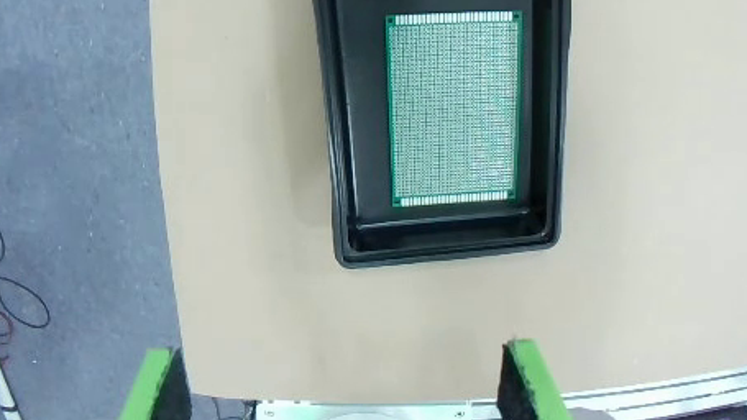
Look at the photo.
The green board near (x=453, y=64) — how wide is it in reality?
=> around 3.1 inches
